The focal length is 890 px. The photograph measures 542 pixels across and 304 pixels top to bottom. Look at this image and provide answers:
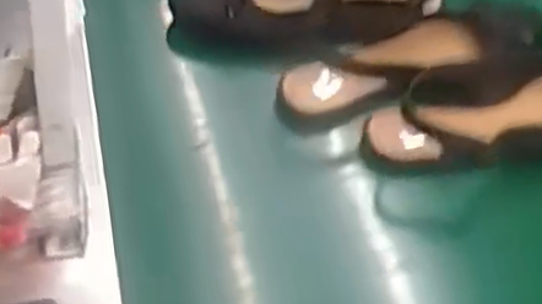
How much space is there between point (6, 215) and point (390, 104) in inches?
13.14

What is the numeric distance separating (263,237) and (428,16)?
2.230 feet

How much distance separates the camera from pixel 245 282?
1462 mm

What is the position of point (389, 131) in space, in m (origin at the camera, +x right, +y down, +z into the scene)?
(0.099, -0.018, 0.752)

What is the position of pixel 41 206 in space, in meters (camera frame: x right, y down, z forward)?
(-0.158, 0.037, 0.605)

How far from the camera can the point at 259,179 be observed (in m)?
1.416

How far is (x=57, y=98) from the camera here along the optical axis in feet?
1.769

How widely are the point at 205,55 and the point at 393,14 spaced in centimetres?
18.0

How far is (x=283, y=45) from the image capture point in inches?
32.40

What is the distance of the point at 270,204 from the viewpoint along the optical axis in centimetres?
141.7

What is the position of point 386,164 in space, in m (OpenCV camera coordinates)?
(0.098, 0.010, 0.763)

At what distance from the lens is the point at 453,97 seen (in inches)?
31.15

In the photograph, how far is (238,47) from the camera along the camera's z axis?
32.65 inches

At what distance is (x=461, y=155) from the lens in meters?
0.732

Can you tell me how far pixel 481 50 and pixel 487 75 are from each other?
32 mm

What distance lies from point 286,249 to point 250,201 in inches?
3.77

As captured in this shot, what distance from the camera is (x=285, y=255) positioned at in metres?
1.439

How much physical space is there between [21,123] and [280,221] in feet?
2.912
